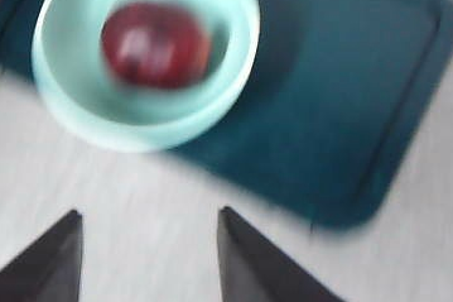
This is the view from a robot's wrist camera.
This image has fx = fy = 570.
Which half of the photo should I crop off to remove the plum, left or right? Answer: left
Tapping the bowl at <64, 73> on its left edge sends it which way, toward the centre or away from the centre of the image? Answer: toward the centre
